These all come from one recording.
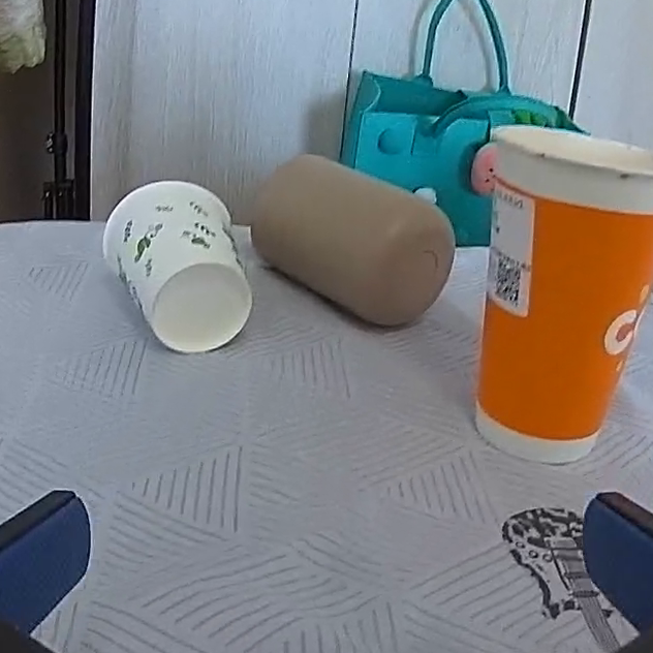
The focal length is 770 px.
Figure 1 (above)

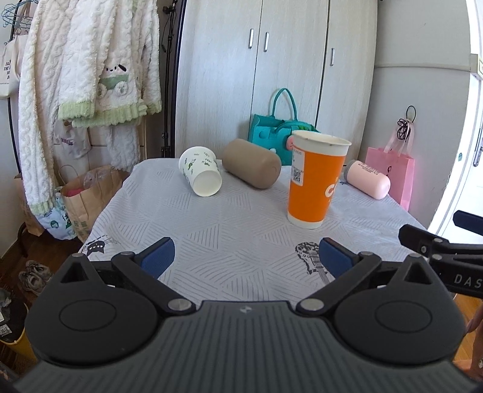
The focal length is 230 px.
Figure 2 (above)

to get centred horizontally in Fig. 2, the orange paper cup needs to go left.
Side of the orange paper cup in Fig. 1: right.
